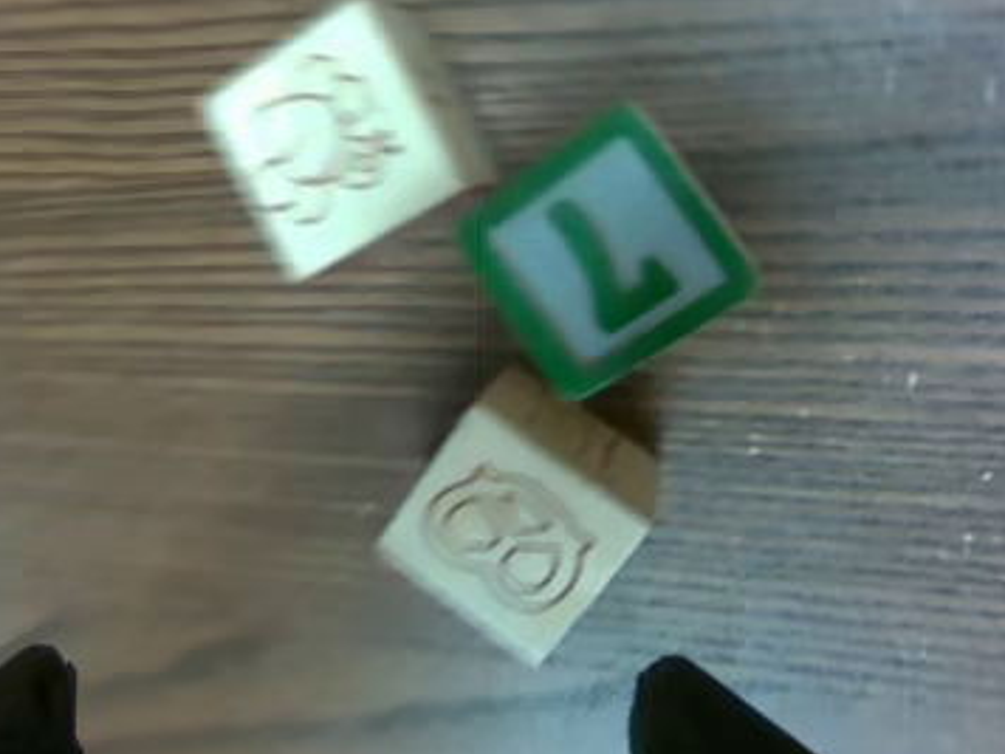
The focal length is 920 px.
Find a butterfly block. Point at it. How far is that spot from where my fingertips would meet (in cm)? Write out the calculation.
Where the fingertips would meet: pixel (373, 699), depth: about 9.5 cm
Butterfly block: pixel (526, 521), depth: about 13.0 cm
Forward = object depth - fingertip depth = 13.0 - 9.5 = 3.5 cm
Right of the fingertips: about 2.2 cm
Down from the fingertips: about -1.2 cm
Straight-line distance = sqrt(forward^2 + right^2 + down^2) = sqrt(3.5^2 + 2.2^2 + (-1.2)^2) = 4.3 cm
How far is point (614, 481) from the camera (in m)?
0.131
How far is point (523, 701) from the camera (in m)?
0.169
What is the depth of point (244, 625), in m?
0.186
